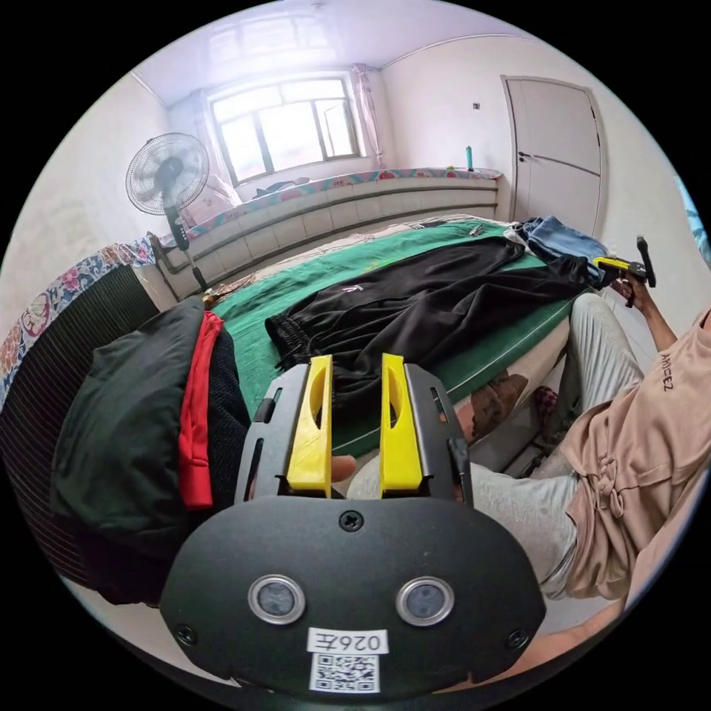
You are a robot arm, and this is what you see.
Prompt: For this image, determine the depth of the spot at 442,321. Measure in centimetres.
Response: 37.0 centimetres

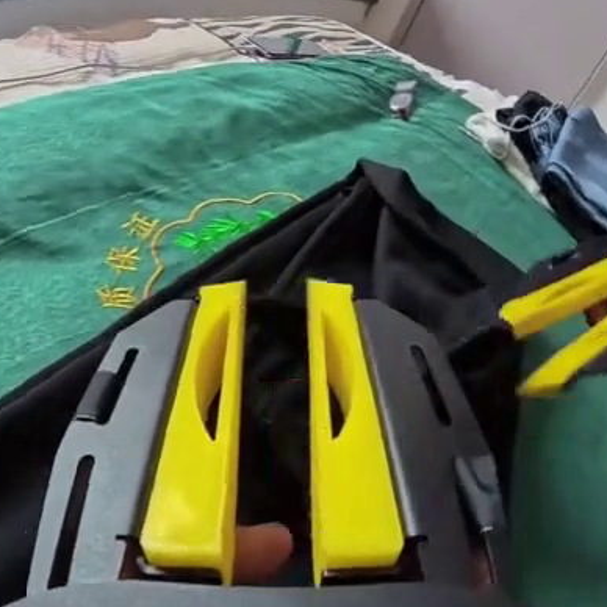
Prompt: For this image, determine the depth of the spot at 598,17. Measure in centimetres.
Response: 178.4 centimetres

